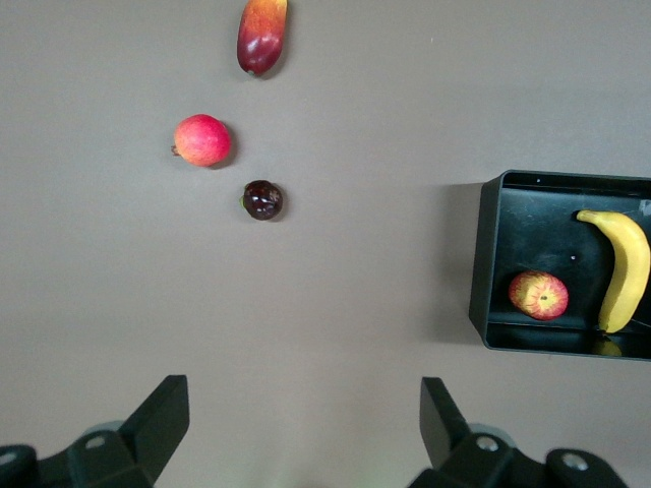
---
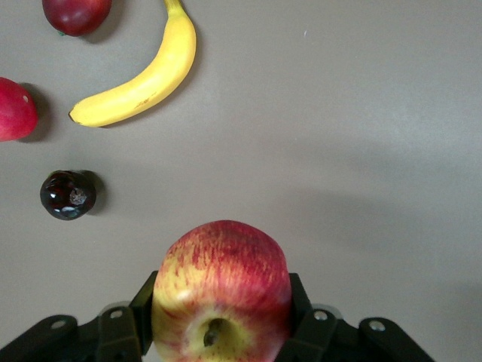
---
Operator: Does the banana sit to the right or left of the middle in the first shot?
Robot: right
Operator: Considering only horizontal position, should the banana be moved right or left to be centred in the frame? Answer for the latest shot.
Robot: right
